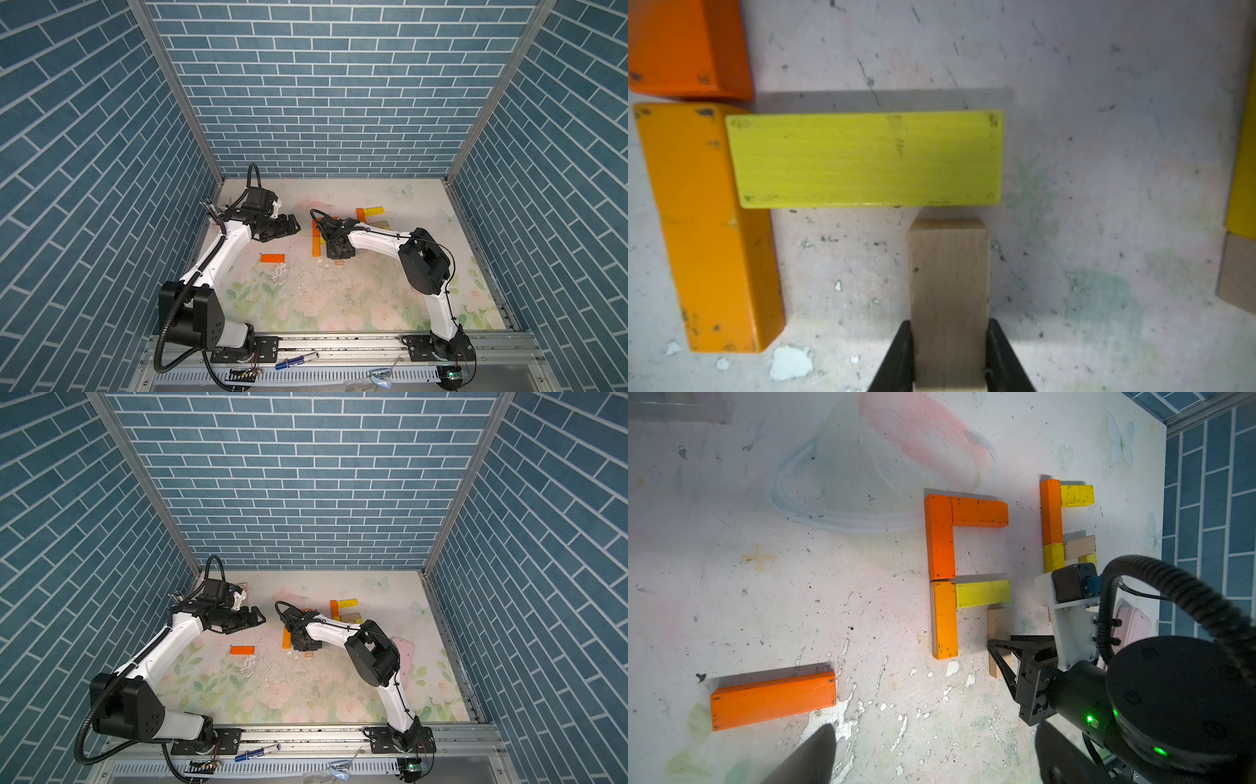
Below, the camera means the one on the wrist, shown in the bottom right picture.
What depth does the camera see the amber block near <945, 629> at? 260 mm
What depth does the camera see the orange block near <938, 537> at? 251 mm
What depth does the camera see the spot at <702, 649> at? 177 mm
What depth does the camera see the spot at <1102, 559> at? 426 mm
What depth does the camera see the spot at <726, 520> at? 180 mm
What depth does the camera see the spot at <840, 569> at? 219 mm
